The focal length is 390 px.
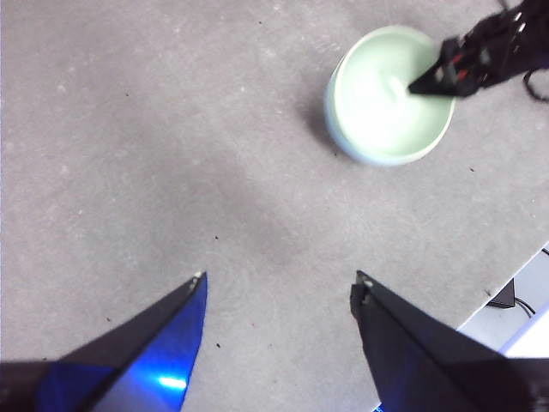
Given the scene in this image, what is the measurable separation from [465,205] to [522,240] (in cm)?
8.1

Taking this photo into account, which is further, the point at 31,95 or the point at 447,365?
the point at 31,95

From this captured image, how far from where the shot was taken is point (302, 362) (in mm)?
427

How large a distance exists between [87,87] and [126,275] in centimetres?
27.4

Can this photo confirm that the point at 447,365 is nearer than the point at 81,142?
Yes

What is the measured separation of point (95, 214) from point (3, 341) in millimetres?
164

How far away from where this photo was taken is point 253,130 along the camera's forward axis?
0.531 metres

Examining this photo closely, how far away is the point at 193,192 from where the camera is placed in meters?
0.491

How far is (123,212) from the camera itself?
47.8 centimetres

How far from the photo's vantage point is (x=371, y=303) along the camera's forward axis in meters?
0.110

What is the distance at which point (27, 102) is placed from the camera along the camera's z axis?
0.525 m

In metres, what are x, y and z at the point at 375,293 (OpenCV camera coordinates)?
(0.027, 0.025, 0.111)

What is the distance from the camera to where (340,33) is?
60.3 cm

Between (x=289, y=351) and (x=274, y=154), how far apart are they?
246mm

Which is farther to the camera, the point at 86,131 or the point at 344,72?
the point at 86,131

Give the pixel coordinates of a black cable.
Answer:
(514, 300)

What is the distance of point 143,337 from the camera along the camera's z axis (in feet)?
0.286

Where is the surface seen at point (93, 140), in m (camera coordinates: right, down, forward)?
(-0.244, -0.087, 0.511)
